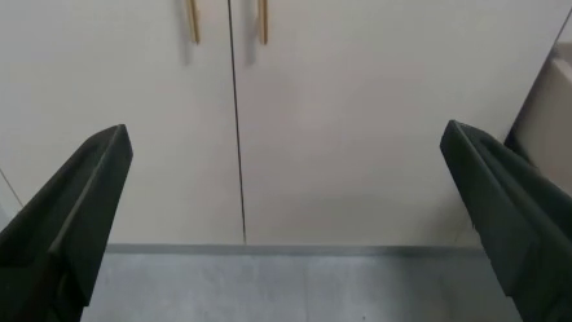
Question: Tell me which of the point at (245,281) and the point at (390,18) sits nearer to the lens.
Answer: The point at (390,18).

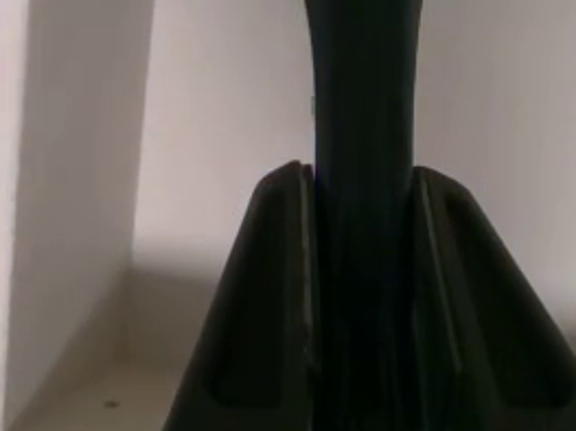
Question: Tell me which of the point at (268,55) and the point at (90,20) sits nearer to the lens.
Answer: The point at (90,20).

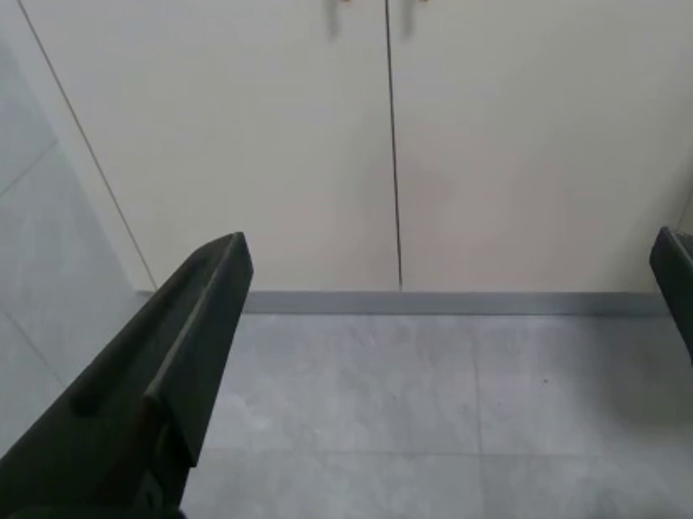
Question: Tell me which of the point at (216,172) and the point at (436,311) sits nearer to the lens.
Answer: The point at (216,172).

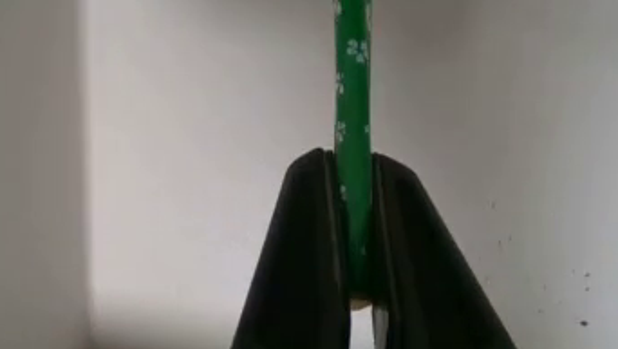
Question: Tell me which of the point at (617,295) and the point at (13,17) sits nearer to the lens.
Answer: The point at (13,17).

